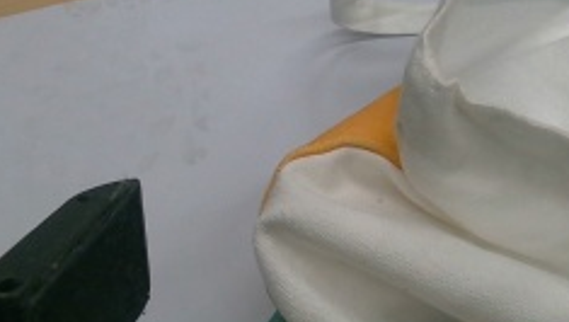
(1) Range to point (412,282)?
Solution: 14.8cm
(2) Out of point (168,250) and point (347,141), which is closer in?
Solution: Point (347,141)
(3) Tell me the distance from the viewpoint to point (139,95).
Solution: 37.4cm
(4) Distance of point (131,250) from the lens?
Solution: 9.2cm
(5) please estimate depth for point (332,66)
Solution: 30.6cm
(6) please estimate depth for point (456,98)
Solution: 15.0cm
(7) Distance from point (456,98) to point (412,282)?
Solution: 5.4cm
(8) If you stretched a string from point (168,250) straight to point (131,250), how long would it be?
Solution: 18.7cm
